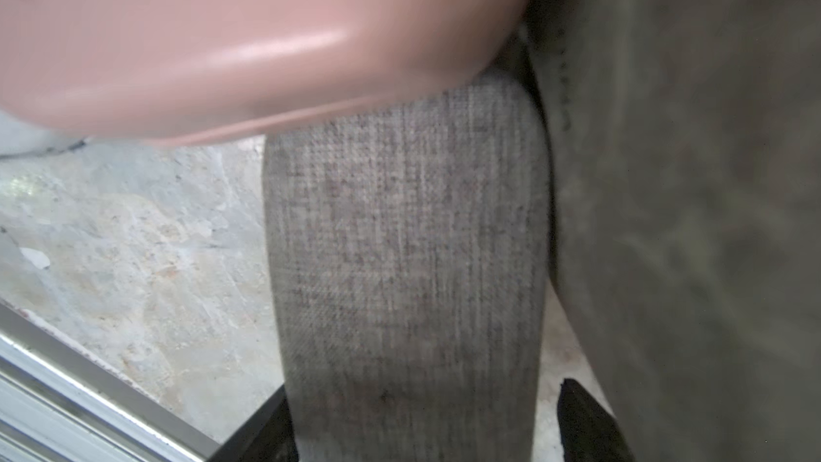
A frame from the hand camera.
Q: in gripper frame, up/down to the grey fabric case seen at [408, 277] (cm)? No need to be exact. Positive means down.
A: -5
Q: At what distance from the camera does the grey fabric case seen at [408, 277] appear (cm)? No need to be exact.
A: 7
